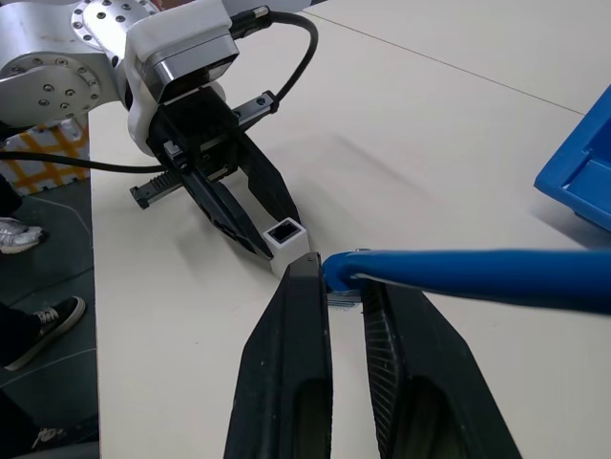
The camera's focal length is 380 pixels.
Query: Tell me the distance from the viewpoint to the surface at (x=121, y=249).
A: 26 cm
B: 51 cm
Result: A
Query: Which is the more distant of the surface at (x=230, y=168) and the surface at (x=101, y=207)?
A: the surface at (x=230, y=168)
B: the surface at (x=101, y=207)
Result: B
Query: Please tell me the depth of the surface at (x=404, y=304) as seen from the camera.
A: 33 cm
B: 15 cm
C: 7 cm
Result: C
Query: Is the surface at (x=223, y=272) further back in the scene than the surface at (x=304, y=291)?
A: Yes
B: No
Result: A
Query: Give the depth of the surface at (x=425, y=321) relative to the camera.
A: 7 cm
B: 3 cm
Result: A
Query: How far is the surface at (x=230, y=168) to the surface at (x=101, y=207)?
A: 13 cm
B: 28 cm
C: 6 cm
Result: A
